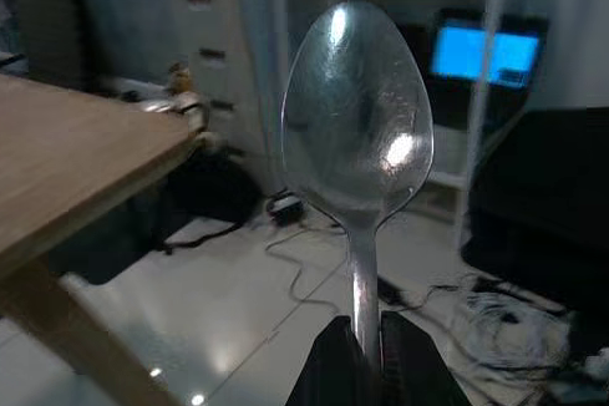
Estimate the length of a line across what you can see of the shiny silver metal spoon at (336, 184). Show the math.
True size ≈ 3.3 cm
Opposite edges: (288, 184), (421, 184)
Size in the image = 421 - 288 = 133 px
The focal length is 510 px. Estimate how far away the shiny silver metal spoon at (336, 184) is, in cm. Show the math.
Depth = focal length × true size / size in the image = 510 × 3.3 / 133 = 12.7 cm
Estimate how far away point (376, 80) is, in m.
0.13
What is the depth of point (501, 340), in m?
1.03
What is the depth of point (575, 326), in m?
1.03
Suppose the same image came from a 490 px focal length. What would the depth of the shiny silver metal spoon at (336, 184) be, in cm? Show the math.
Depth = focal length × true size / size in the image = 490 × 3.3 / 133 = 12.2 cm
